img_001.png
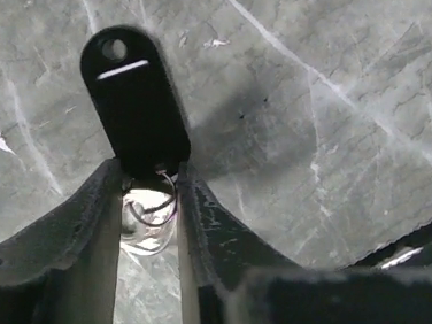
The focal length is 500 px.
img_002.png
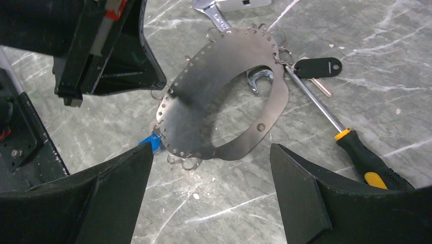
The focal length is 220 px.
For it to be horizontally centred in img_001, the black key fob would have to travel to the right.
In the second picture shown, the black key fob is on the right.
